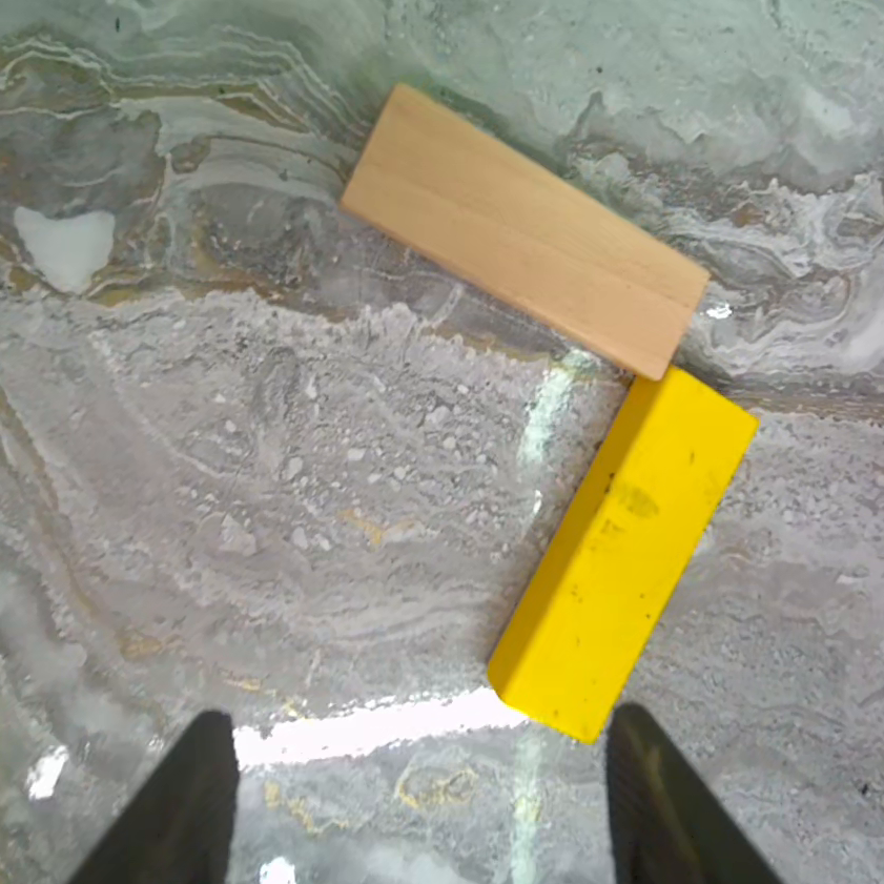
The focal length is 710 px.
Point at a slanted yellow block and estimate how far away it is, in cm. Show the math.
Position in the image: (623, 556)
Opposite edges: (534, 720), (706, 385)
Size in the image = sqrt((706 - 534)^2 + (720 - 385)^2) = 377 px
Actual size: about 9.0 cm
Depth = focal length * actual size / size in the image = 710 * 9.0 / 377 = 16.9 cm
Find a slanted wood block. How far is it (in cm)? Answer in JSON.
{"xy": [523, 232], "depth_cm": 16.6}
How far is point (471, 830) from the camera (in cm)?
19.4
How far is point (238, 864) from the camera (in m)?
0.182
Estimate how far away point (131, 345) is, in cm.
16.5
